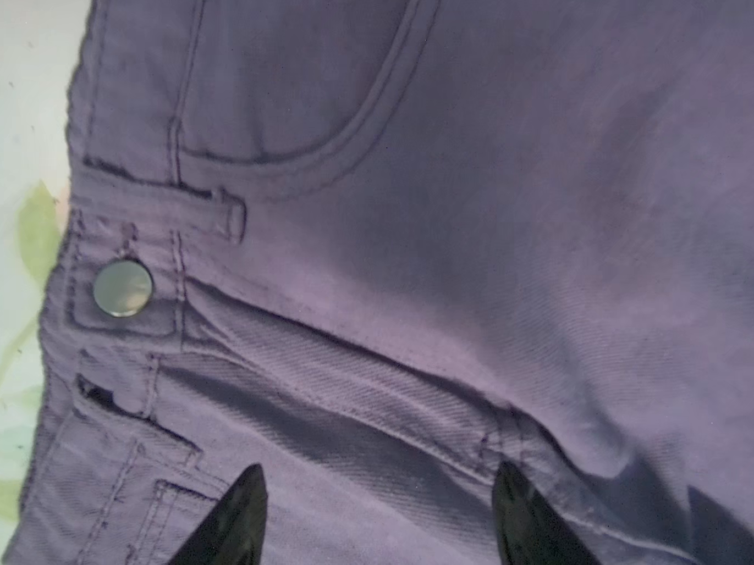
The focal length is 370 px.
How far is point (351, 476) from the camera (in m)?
0.142
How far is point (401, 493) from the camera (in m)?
0.142
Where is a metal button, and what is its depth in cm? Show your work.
Location: (122, 286)
Opposite edges: (92, 288), (153, 288)
Apparent size = 153 - 92 = 61 px
Real size ≈ 2.4 cm
Depth = focal length × real size / apparent size = 370 × 2.4 / 61 = 14.6 cm
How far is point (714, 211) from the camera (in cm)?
12.4
